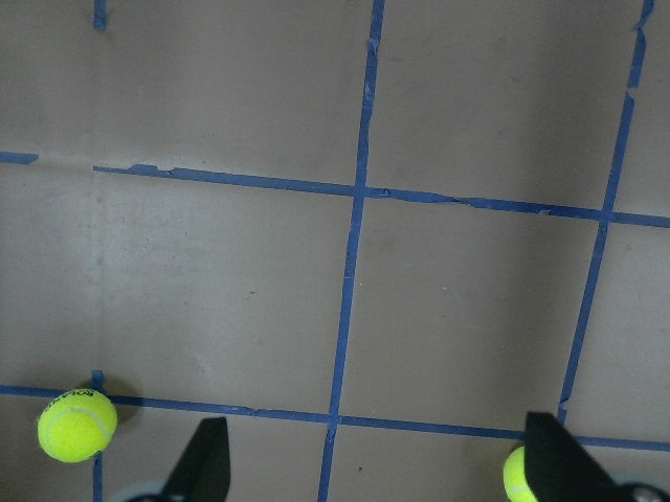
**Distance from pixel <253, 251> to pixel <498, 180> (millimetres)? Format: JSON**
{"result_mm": 243}

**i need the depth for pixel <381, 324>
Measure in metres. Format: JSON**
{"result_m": 0.485}

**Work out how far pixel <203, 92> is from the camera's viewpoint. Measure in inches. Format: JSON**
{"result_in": 17.2}

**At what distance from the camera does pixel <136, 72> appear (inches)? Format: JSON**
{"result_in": 17.1}

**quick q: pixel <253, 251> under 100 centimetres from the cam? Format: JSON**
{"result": true}

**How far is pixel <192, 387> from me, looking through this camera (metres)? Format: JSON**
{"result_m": 0.497}

